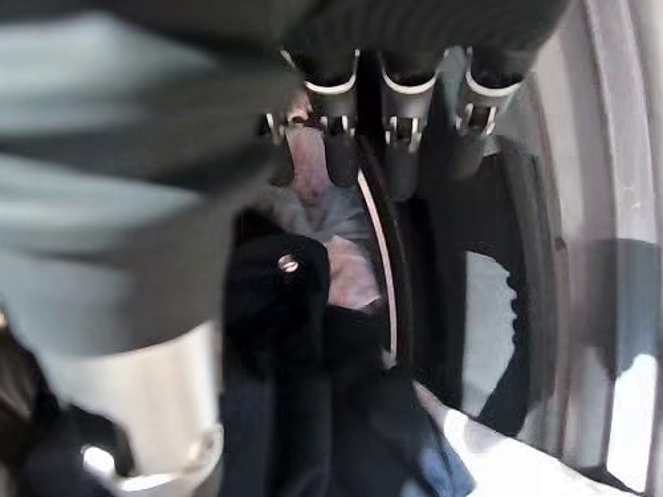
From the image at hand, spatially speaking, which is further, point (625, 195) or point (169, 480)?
point (625, 195)

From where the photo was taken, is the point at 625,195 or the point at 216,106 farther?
the point at 625,195

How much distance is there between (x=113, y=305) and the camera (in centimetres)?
6.3

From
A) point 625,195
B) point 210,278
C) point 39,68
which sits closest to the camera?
point 39,68

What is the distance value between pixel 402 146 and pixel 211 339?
0.10 m

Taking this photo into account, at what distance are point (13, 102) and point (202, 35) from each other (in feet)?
0.07

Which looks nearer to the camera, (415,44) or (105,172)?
(105,172)

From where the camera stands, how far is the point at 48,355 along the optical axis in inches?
2.75

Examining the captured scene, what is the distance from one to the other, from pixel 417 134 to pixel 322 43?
0.08 metres

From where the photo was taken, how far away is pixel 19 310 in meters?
0.07

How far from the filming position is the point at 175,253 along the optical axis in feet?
0.21

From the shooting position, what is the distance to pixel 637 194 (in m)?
0.20

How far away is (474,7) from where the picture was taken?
0.07m

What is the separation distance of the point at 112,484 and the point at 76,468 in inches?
3.17

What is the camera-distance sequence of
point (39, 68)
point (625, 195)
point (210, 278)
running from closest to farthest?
point (39, 68) → point (210, 278) → point (625, 195)

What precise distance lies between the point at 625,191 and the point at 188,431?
0.21 m

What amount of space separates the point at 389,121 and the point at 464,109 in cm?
2.5

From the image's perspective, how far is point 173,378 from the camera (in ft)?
0.24

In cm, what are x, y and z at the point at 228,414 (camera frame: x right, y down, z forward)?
(-3.7, 5.9, 14.7)

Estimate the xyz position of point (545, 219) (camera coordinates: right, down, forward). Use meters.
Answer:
(0.100, -0.014, 0.194)

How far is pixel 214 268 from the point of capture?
0.228ft

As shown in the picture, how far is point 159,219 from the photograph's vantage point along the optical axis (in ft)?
0.19

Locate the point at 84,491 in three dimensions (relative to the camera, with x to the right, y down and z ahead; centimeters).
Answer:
(-8.3, 8.1, 13.8)
